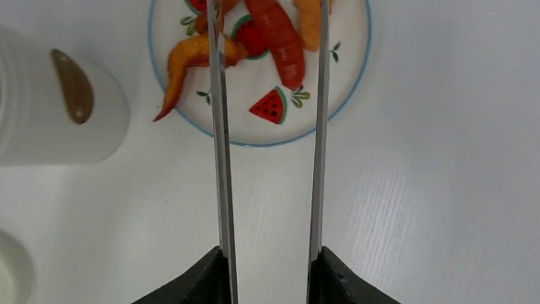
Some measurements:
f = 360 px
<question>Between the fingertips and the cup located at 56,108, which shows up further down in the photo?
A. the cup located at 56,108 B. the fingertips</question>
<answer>B</answer>
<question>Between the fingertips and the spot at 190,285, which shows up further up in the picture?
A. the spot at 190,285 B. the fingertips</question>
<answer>B</answer>
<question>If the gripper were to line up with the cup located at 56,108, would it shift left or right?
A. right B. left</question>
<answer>B</answer>
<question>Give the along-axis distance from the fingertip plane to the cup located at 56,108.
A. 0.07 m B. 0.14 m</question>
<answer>B</answer>
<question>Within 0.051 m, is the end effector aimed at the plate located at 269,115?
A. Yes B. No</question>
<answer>B</answer>
